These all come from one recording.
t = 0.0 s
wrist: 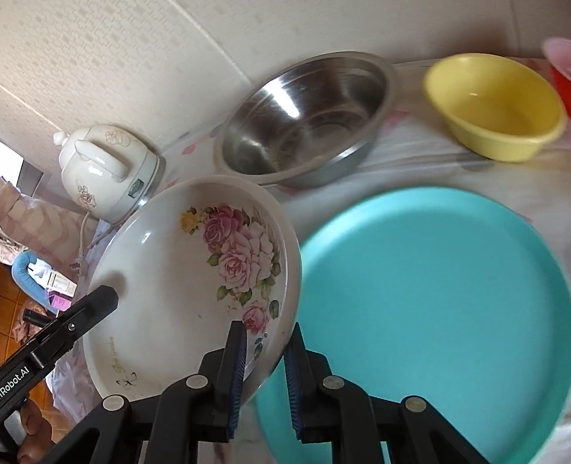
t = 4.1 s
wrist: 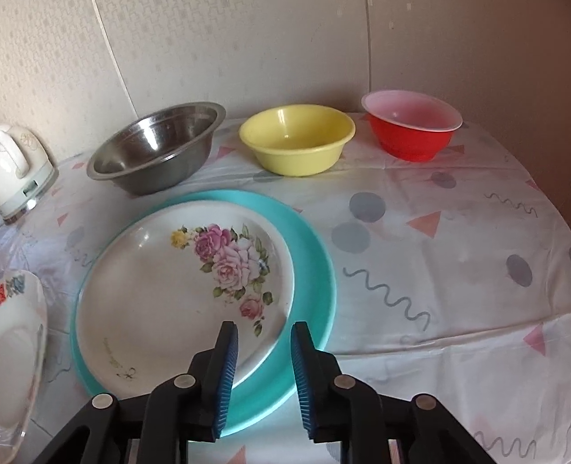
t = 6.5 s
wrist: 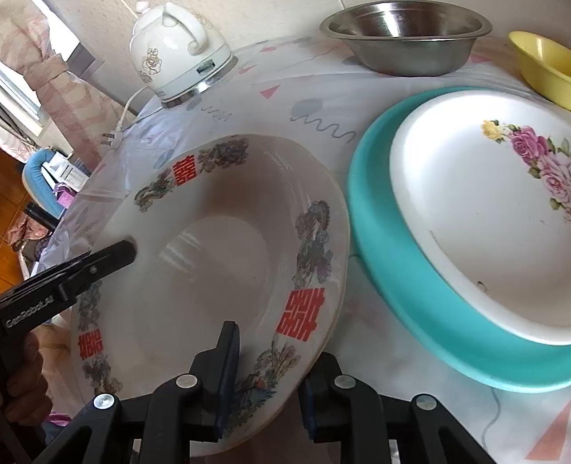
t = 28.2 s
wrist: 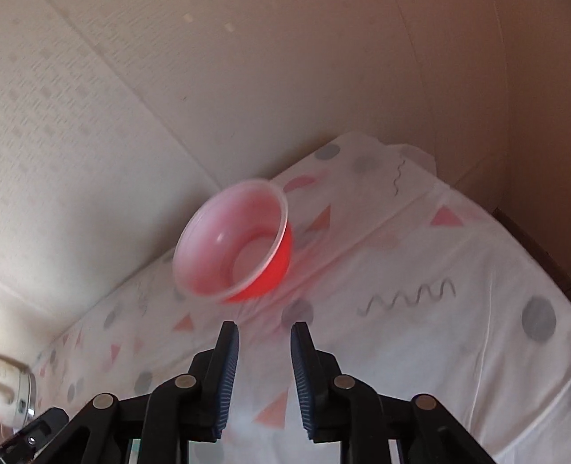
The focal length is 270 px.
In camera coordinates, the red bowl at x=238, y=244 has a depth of 259 millimetres.
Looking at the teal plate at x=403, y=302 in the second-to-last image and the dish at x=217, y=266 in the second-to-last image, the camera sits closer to the teal plate.
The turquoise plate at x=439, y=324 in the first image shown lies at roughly 129 millimetres from the camera.
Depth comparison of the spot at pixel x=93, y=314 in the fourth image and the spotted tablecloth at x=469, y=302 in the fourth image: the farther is the spot at pixel x=93, y=314 in the fourth image.
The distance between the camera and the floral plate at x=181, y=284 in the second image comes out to 182 millimetres.
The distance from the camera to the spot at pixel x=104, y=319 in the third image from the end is 151 millimetres.
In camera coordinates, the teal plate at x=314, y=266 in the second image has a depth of 179 millimetres.
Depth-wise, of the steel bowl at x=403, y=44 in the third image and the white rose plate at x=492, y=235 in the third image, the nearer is the white rose plate.
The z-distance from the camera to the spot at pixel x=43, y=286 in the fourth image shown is 309 millimetres.
